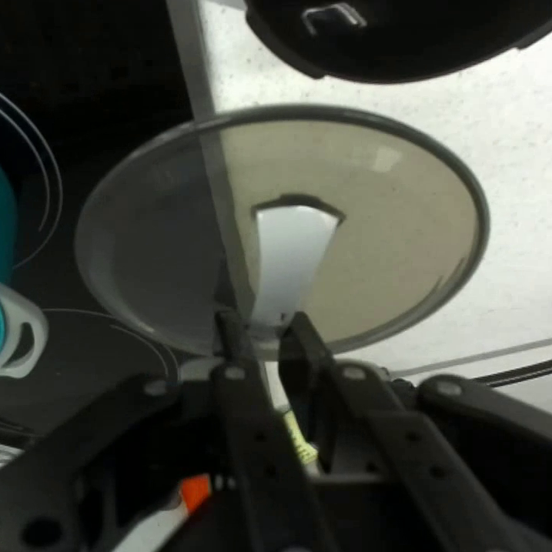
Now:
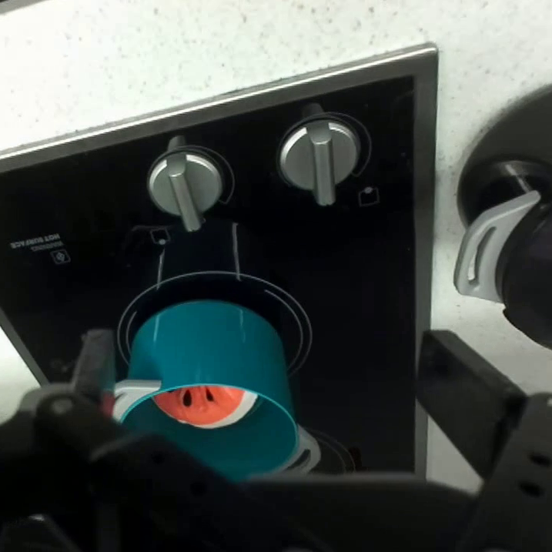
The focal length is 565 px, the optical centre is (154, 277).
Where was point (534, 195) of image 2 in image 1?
out of view
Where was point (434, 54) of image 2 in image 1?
out of view
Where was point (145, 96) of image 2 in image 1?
out of view
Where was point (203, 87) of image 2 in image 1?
out of view
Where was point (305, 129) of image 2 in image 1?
out of view
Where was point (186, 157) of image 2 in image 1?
out of view
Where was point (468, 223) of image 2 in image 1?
out of view
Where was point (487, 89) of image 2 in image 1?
out of view
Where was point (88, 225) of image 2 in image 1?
out of view
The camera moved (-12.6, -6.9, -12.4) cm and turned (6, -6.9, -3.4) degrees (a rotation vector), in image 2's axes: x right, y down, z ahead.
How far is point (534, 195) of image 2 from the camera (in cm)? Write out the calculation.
Same point in image 1: out of view, so can't triangulate
Depth ≈ 24.8 cm
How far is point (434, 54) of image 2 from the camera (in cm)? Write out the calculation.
Same point in image 1: out of view, so can't triangulate
Depth ≈ 27.0 cm
